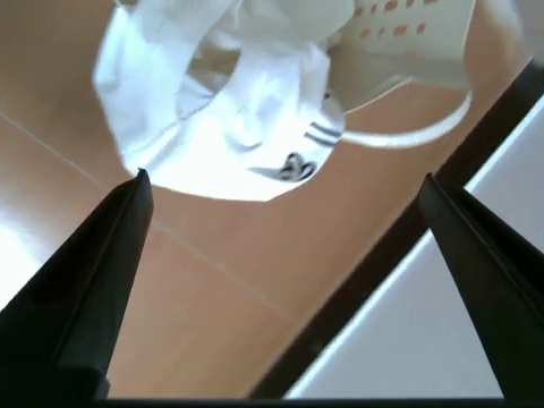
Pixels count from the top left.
For point 341,291 versus point 423,273, the deeper object is point 341,291.
Measured point to point, point 382,204 and point 341,291 are 212 millimetres apart.
Between point 387,43 and point 435,150, the one that lies farther from the camera is point 435,150.
